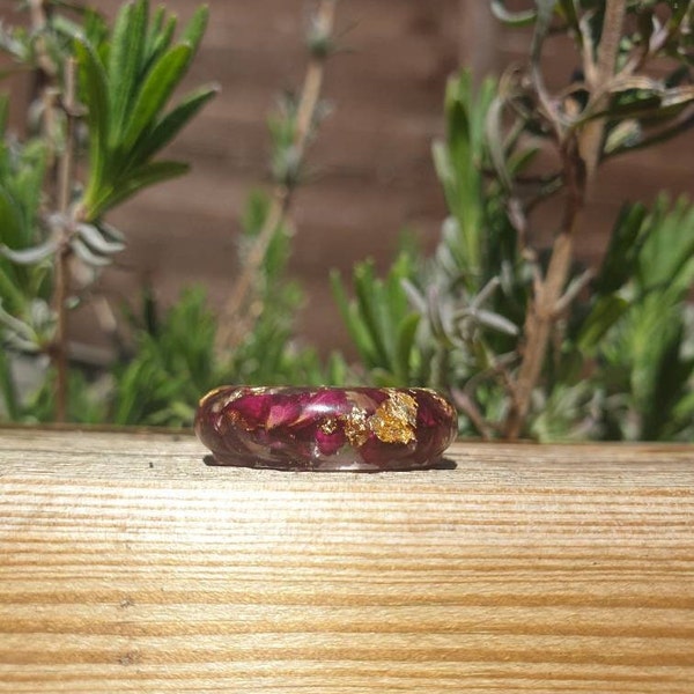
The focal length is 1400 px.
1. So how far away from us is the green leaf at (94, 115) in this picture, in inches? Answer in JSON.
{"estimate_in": 6}
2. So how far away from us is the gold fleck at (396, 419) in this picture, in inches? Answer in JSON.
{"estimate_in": 5}
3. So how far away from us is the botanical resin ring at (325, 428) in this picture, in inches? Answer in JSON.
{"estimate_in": 5}
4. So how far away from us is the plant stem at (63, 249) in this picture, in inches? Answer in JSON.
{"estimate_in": 6}
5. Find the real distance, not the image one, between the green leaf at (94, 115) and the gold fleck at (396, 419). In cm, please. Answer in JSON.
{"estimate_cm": 5}
